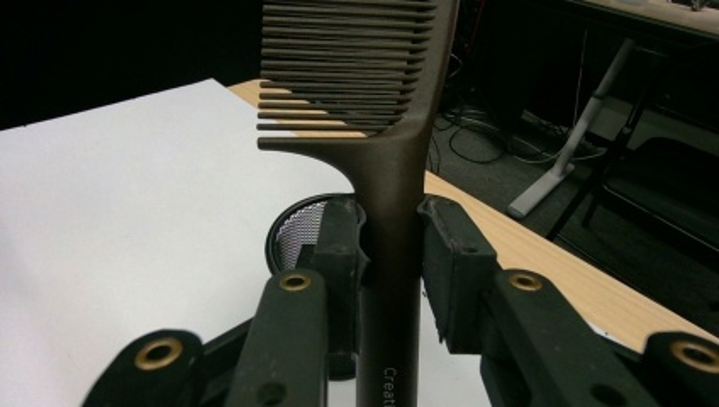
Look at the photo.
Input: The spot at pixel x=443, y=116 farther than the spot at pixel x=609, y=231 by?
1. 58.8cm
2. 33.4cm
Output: 1.
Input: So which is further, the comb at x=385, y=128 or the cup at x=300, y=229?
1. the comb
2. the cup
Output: 2.
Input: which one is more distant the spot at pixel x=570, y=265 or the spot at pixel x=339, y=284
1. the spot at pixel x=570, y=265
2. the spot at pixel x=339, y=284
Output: 1.
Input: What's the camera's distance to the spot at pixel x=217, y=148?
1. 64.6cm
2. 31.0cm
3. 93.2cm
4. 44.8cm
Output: 4.
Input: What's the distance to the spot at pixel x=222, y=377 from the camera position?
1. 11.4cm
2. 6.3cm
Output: 2.
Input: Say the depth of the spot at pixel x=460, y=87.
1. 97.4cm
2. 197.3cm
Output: 2.
